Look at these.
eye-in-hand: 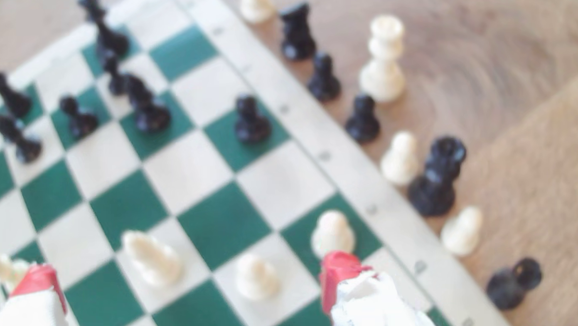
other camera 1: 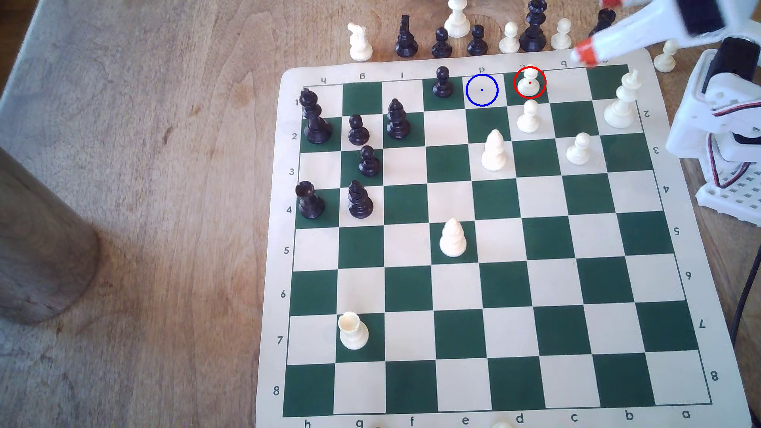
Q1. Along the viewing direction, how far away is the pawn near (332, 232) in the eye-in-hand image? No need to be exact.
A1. The pawn near (332, 232) in the eye-in-hand image sits 21 cm from the camera.

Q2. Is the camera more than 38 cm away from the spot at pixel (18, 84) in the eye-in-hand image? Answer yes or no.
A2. No.

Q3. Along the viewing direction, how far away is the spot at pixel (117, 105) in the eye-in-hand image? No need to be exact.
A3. Seen from the camera, the spot at pixel (117, 105) in the eye-in-hand image lies at a depth of 29 cm.

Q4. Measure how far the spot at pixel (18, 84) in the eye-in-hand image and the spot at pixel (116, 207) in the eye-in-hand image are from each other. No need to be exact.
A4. The distance of the spot at pixel (18, 84) in the eye-in-hand image from the spot at pixel (116, 207) in the eye-in-hand image is about 13 cm.

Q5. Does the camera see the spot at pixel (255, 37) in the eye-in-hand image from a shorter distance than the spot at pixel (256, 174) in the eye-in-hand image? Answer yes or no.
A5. No.

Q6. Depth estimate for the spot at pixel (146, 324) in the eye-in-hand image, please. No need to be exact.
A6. From where the picture was taken, the spot at pixel (146, 324) in the eye-in-hand image is about 23 cm away.

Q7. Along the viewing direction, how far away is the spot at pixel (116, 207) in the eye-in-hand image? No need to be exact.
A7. From where the picture was taken, the spot at pixel (116, 207) in the eye-in-hand image is about 26 cm away.

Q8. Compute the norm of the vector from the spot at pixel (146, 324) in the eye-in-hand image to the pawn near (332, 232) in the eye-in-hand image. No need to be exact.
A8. From the spot at pixel (146, 324) in the eye-in-hand image to the pawn near (332, 232) in the eye-in-hand image it is 10 cm.

